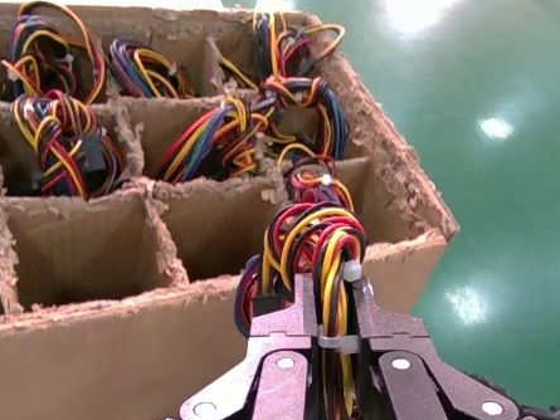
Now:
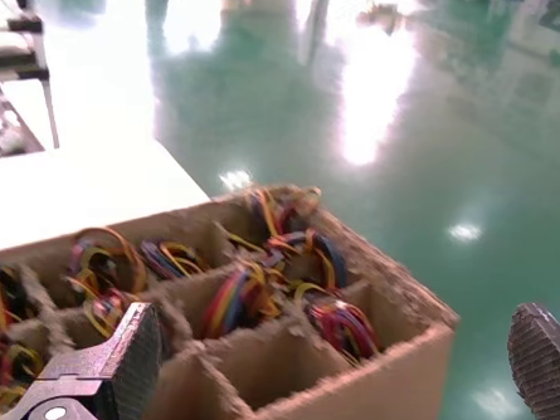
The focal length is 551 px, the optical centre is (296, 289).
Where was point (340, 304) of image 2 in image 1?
[326, 179]
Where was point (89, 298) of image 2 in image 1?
[26, 93]
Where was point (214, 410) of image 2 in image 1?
[146, 265]
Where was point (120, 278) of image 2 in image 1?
[77, 79]
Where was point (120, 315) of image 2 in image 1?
[55, 124]
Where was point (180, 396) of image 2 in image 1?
[111, 239]
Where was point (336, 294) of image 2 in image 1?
[327, 164]
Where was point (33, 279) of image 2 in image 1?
out of view
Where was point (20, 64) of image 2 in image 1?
out of view
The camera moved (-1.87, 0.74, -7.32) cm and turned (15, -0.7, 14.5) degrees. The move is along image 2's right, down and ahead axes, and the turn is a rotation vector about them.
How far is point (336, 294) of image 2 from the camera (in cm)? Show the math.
In image 1: (327, 164)
Lens distortion: small
Corrected for the turn = (327, 164) rotated by (-15, 0.7, -14.5) degrees = (319, 304)
Disparity in x = 319 - 336 = -17 px
Pixels from centre = 319 - 296 = 23 px
Depth = (focal length * move right - pixels from centre * move ahead) / disparity = (551 * (-1.87) - 23 * (-7.32)) / (-17) = (-1030.37 - (-168.36)) / (-17) = -862.01 / (-17) = 50.7 cm
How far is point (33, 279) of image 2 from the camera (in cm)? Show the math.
In image 1: out of view, so can't triangulate
Depth: about 46.4 cm
